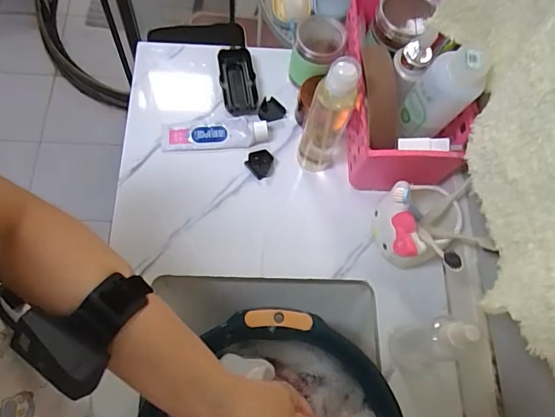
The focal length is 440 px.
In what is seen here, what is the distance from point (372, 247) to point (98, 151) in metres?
1.335

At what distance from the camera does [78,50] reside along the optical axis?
5.559 ft

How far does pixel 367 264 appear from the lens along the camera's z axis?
60.7 cm

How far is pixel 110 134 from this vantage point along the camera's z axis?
1.627 metres

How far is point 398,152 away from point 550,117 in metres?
0.166

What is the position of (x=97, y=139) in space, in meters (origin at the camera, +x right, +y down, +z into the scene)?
(-0.692, -0.262, 1.639)

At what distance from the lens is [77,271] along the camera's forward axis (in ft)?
1.111

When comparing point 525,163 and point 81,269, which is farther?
point 525,163

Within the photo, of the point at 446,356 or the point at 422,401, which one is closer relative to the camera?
the point at 446,356

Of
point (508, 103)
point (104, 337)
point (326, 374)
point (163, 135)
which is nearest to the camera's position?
point (104, 337)

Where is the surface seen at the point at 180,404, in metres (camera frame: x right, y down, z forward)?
(-0.073, 0.146, 0.319)

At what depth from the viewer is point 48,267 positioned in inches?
13.04

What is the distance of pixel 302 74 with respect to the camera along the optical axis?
66.5cm

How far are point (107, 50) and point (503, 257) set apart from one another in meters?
1.595

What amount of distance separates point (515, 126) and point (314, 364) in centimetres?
36.0

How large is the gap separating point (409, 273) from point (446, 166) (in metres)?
0.153

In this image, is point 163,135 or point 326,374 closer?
point 326,374

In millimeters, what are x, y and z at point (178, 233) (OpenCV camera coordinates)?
(-137, 35, 590)

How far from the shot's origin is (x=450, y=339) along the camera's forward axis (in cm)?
44.0

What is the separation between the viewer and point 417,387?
23.83 inches

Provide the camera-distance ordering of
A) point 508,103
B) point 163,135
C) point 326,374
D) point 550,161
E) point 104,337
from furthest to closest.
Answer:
point 163,135
point 326,374
point 508,103
point 550,161
point 104,337

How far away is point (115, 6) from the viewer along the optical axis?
50.10 inches

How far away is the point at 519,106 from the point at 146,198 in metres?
0.451
